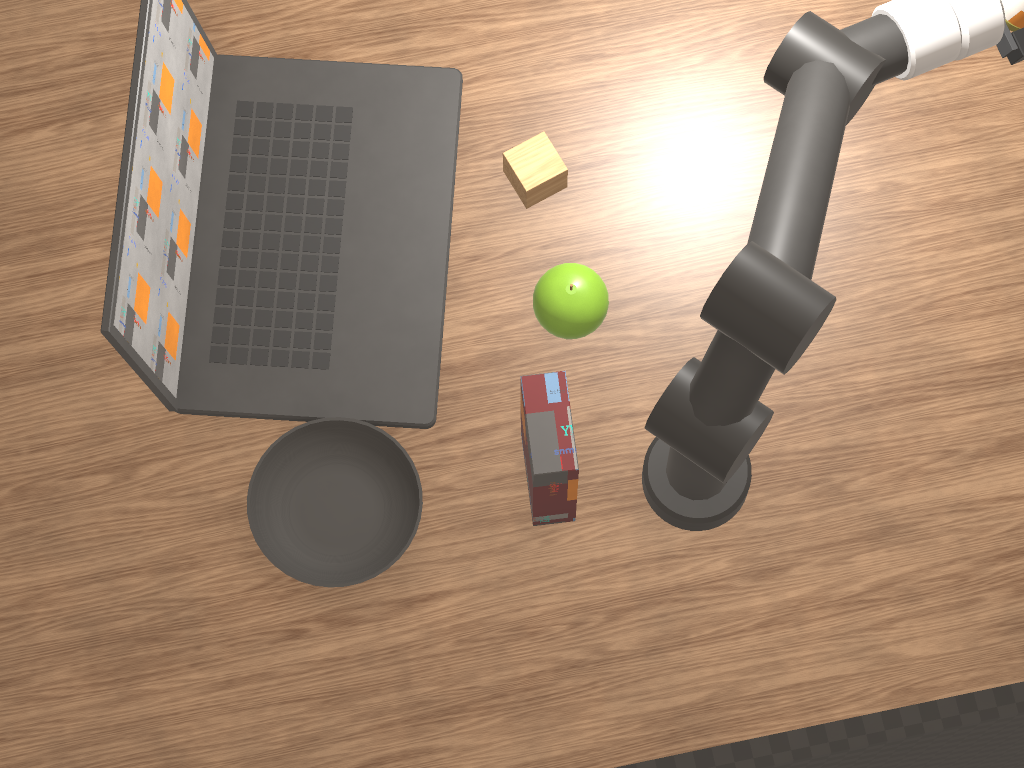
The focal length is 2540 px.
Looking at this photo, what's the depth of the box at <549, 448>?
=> Looks like 2.14 m.
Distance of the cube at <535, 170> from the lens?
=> 2.36 m.
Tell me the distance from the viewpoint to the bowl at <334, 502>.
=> Estimated at 2.30 m.
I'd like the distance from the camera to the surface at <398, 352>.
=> 2.34 m, roughly.
